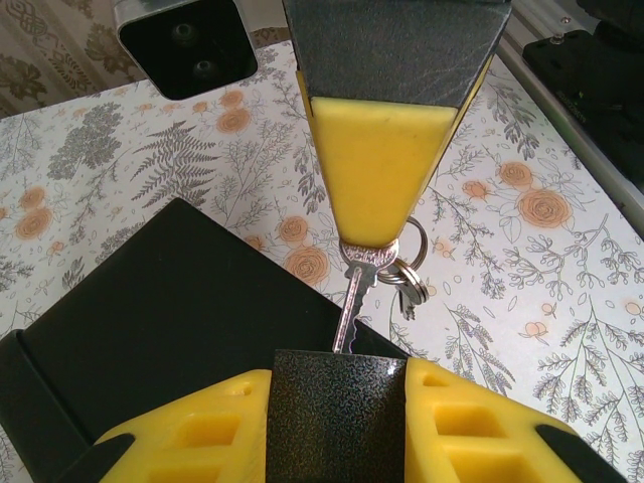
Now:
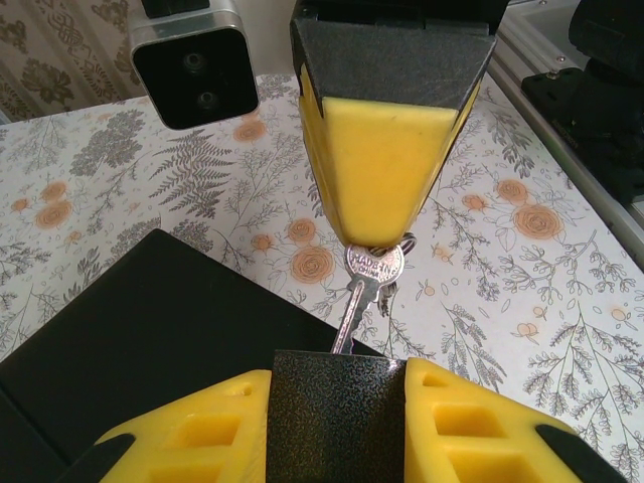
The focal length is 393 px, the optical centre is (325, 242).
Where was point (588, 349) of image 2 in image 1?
[601, 348]
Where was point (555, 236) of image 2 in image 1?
[564, 224]
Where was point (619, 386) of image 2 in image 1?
[635, 388]
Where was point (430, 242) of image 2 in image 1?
[429, 236]
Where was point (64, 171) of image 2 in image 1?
[42, 175]
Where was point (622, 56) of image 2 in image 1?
[638, 20]
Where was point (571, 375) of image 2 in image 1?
[583, 378]
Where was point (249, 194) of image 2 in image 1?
[236, 192]
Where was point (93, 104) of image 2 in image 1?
[67, 97]
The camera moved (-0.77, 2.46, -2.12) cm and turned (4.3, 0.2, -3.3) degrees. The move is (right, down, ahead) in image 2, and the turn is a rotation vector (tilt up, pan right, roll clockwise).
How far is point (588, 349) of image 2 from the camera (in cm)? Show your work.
Match in image 1: (601, 348)
Lens distortion: small
Without the rotation = (601, 348) rotated by (-4.3, -0.2, 3.3) degrees = (598, 396)
Shift in y = 396 − 349 = 47 px
Pixels from centre = 396 − 242 = 154 px
Depth = (focal length × move down − pixels from centre × move ahead) / shift = (393 × 2.46 − 154 × (-2.12)) / 47 = (966.78 − (-326.48)) / 47 = 1293.26 / 47 = 27.5 cm
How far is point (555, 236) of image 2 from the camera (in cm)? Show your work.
Match in image 1: (564, 224)
Lens distortion: small
Without the rotation = (564, 224) rotated by (-4.3, -0.2, 3.3) degrees = (562, 267)
Shift in y = 267 − 236 = 31 px
Pixels from centre = 267 − 242 = 25 px
Depth = (focal length × move down − pixels from centre × move ahead) / shift = (393 × 2.46 − 25 × (-2.12)) / 31 = (966.78 − (-53)) / 31 = 1019.78 / 31 = 32.9 cm
